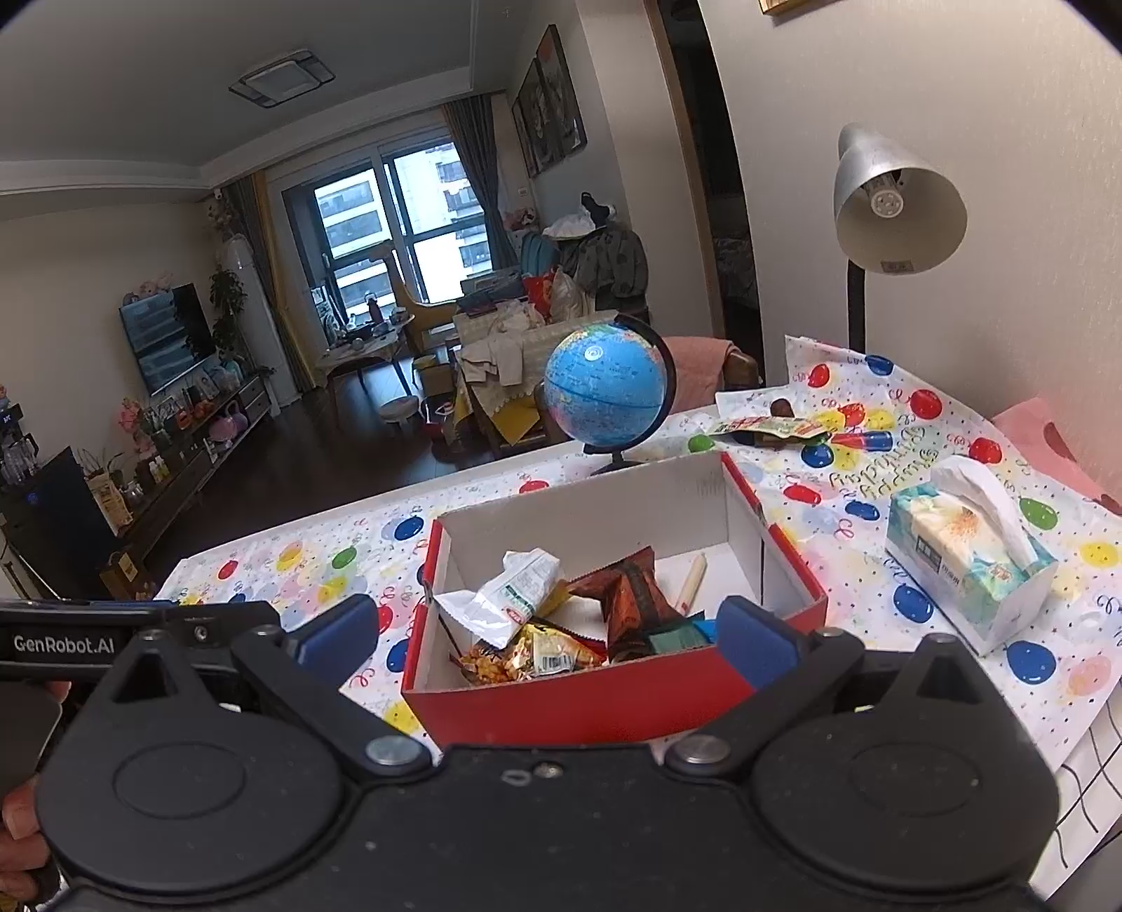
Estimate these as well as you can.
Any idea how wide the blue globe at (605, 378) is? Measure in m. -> about 0.131 meters
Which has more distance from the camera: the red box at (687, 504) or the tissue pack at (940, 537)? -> the red box
